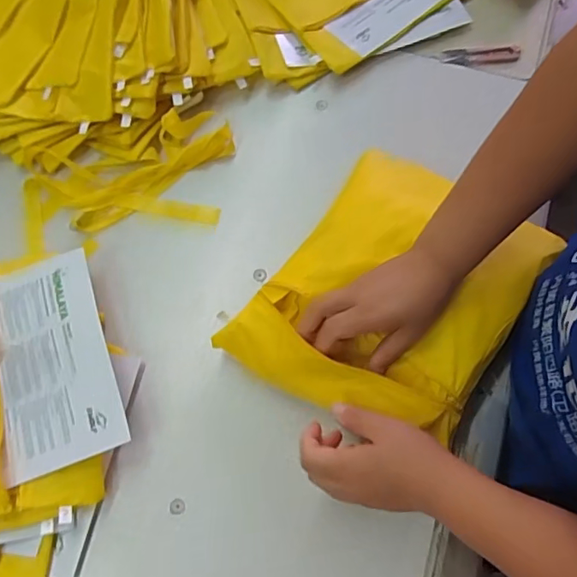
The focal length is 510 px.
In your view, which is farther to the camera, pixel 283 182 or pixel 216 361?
pixel 283 182

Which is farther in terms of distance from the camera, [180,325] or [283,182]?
[283,182]

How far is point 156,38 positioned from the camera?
24.29 inches

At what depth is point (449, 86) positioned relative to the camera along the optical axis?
26.08 inches

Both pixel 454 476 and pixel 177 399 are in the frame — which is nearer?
pixel 454 476

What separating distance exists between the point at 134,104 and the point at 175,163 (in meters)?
0.07

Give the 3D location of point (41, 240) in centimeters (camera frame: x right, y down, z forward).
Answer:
(-26.9, -5.1, 58.8)

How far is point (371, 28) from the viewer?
0.68 m

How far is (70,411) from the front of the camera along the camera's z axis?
1.603ft

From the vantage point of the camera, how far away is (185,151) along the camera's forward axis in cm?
61.3

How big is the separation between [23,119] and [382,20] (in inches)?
18.15

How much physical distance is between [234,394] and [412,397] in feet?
0.61

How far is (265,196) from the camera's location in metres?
0.62

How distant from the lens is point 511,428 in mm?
472

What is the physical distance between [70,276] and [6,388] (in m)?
0.12

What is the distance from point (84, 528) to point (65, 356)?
161mm

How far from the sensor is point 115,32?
0.64 meters

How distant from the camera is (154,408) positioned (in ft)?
1.69

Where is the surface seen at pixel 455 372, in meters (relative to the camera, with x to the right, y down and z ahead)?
(0.153, 0.078, 0.447)

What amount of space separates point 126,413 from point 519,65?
64.3 centimetres

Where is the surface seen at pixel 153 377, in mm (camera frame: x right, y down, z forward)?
(-137, 92, 529)

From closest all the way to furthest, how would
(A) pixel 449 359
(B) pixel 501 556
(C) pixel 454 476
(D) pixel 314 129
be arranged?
(B) pixel 501 556
(C) pixel 454 476
(A) pixel 449 359
(D) pixel 314 129

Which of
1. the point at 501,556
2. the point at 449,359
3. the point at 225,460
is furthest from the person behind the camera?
the point at 225,460
